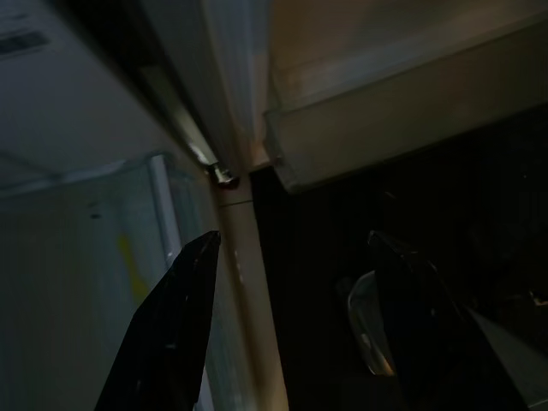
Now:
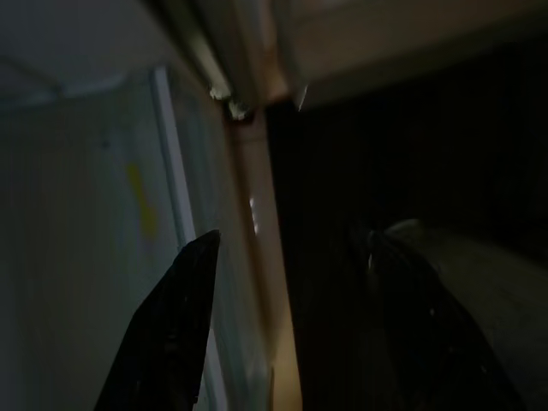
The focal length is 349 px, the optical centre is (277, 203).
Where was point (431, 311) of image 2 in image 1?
on the gripper
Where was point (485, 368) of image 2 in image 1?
on the gripper
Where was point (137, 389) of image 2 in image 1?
on the gripper
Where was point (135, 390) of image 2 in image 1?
on the gripper
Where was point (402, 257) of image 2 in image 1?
on the gripper
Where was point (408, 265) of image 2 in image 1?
on the gripper
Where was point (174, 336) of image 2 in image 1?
on the gripper
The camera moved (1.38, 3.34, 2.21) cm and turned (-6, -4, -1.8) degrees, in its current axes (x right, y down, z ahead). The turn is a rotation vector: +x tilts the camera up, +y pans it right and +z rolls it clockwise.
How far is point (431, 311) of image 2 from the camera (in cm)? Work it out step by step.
Same point in image 1: it moves with the camera, so can't triangulate
Depth ~ 7.5 cm
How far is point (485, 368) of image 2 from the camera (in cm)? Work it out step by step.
Same point in image 1: it moves with the camera, so can't triangulate
Depth ~ 6.4 cm
